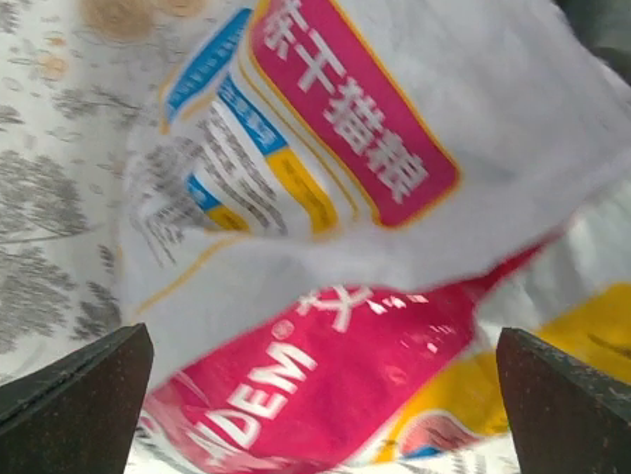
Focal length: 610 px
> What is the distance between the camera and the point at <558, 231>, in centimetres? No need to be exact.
It's 14 centimetres away.
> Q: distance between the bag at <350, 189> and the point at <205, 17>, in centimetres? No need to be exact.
Looks like 25 centimetres.
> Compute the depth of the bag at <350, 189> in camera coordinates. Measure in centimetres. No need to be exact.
That's 18 centimetres.
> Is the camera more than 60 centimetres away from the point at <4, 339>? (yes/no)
no
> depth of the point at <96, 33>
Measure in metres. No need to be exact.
It's 0.35 metres away.
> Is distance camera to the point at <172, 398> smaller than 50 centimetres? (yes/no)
yes
